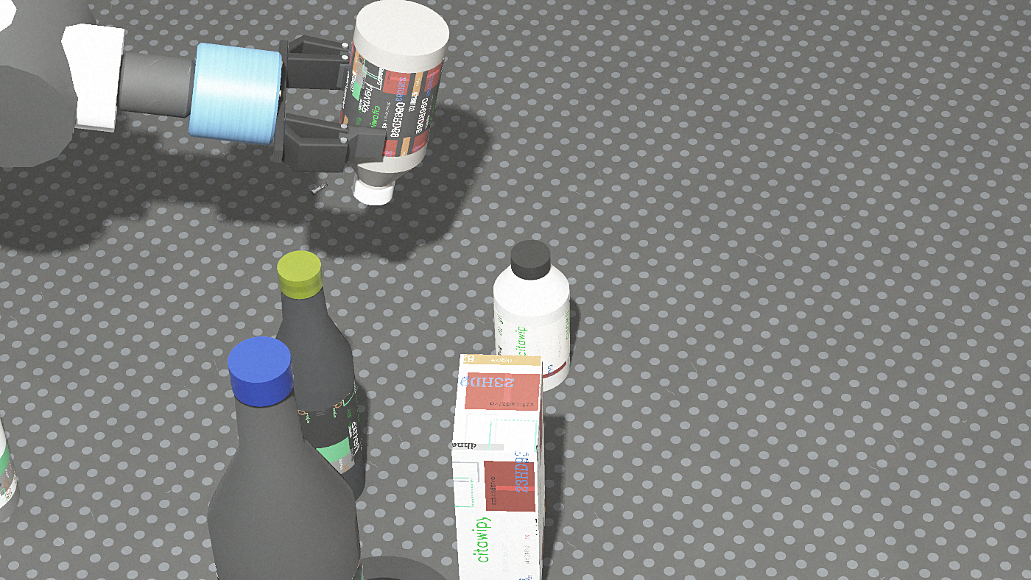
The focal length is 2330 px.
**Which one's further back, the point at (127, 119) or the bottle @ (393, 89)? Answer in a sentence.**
As for the point at (127, 119) and the bottle @ (393, 89), the farther away is the point at (127, 119).

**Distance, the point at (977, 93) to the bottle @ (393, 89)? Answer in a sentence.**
The straight-line distance between the point at (977, 93) and the bottle @ (393, 89) is 0.66 metres.

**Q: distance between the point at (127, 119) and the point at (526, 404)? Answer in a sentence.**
The direct distance between the point at (127, 119) and the point at (526, 404) works out to 0.63 metres.

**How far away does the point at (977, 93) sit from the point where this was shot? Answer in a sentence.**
The distance from the camera to the point at (977, 93) is 2.05 metres.

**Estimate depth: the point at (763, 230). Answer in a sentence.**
The estimated depth of the point at (763, 230) from the camera is 1.93 metres.

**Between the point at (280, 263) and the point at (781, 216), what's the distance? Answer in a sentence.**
A straight line from the point at (280, 263) to the point at (781, 216) would be 0.52 metres long.

